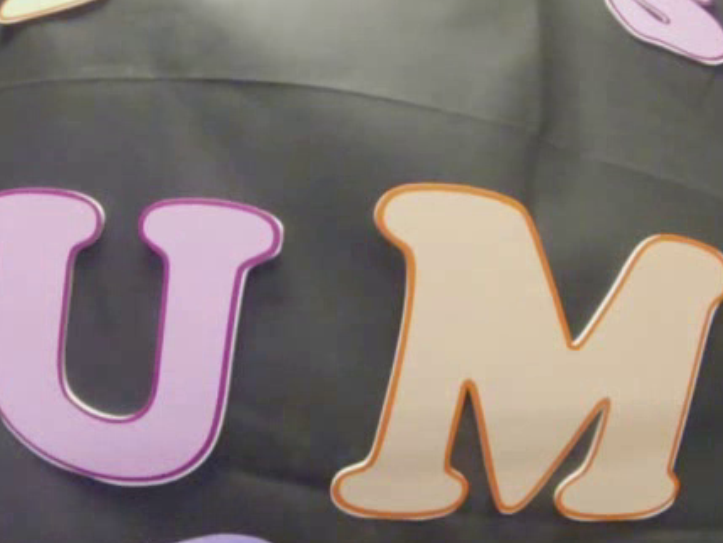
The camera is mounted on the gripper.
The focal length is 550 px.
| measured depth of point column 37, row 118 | 473 millimeters |
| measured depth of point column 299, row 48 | 484 millimeters |
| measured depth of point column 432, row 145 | 460 millimeters |
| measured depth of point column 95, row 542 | 396 millimeters |
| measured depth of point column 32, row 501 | 402 millimeters |
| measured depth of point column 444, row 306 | 422 millimeters |
